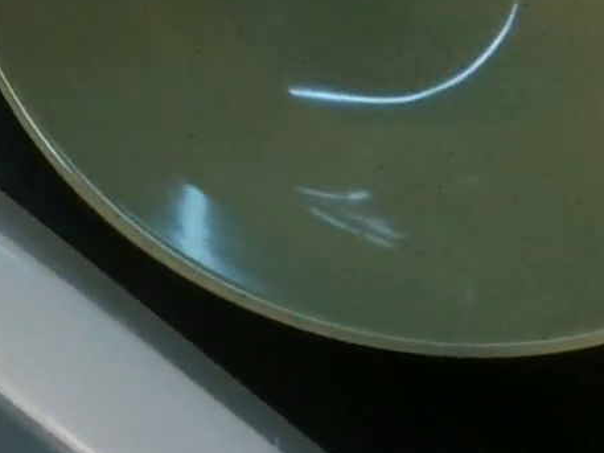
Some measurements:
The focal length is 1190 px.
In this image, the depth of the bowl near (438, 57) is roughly 338mm.
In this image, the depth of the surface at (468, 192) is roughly 310mm.
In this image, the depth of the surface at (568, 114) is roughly 322mm.
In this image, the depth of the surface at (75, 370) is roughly 178mm.
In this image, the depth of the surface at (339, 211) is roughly 298mm.
